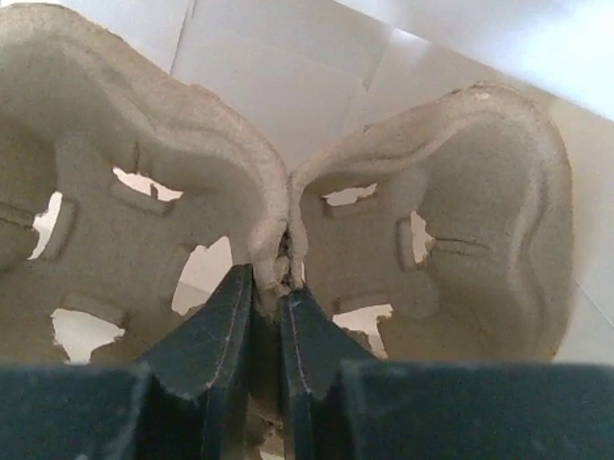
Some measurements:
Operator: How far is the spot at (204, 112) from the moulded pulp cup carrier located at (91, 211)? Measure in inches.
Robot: ~1.9 inches
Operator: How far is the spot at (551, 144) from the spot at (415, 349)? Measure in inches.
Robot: ~2.7 inches
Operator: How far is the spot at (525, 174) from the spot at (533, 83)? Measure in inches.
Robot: ~3.3 inches
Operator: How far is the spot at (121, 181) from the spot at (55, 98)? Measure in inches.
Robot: ~1.2 inches
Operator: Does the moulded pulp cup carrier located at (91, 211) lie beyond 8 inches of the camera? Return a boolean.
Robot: false
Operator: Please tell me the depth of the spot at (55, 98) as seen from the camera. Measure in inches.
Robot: That's 4.8 inches.
